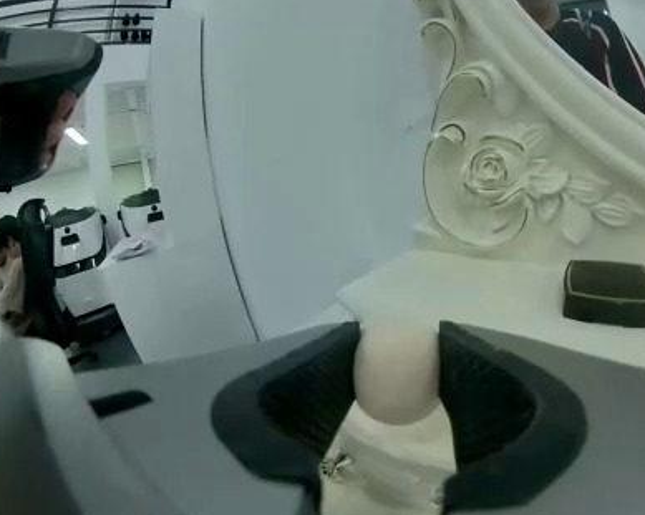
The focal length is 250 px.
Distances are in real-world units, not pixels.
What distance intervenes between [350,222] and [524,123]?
32.1 cm

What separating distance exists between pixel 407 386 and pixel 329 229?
426 millimetres

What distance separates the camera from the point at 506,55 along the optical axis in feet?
0.409

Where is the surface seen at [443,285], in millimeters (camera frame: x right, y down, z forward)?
(107, 29, 212)

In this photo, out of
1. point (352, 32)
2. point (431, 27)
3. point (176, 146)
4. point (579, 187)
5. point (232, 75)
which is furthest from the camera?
point (176, 146)

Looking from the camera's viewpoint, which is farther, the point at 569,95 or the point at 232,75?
the point at 232,75

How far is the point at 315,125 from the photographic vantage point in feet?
1.395

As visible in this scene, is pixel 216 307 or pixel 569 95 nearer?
pixel 569 95

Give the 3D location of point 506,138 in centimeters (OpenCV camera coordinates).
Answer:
(15.5, -10.0, 15.9)

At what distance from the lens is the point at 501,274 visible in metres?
0.193

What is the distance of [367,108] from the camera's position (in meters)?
0.315

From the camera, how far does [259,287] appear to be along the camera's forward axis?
3.450ft

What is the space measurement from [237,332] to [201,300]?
0.270 metres

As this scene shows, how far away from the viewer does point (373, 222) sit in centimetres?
38.8

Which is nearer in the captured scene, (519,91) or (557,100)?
(557,100)

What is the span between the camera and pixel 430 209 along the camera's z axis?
255 mm

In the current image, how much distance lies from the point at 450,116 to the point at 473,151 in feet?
0.149

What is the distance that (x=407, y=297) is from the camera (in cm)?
21.6

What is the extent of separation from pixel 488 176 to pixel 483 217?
0.158ft

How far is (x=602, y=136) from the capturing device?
9.3 cm

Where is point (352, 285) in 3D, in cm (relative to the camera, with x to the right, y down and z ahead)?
(3.0, 3.0, 26.6)

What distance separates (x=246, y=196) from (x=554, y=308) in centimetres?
88.2

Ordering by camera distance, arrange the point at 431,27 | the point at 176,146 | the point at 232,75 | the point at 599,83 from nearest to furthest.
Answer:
the point at 599,83, the point at 431,27, the point at 232,75, the point at 176,146
